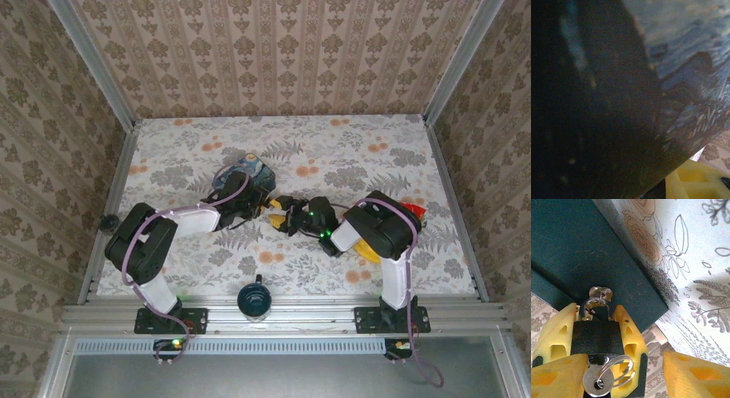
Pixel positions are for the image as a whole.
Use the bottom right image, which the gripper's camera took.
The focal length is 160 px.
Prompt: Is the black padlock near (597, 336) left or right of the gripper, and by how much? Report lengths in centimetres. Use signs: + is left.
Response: 1.7

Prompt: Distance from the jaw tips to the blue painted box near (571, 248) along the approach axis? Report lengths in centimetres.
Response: 4.5

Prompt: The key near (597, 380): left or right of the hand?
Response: left

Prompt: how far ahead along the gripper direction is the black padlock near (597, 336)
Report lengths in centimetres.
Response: 1.3

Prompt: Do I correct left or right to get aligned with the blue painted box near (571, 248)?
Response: left

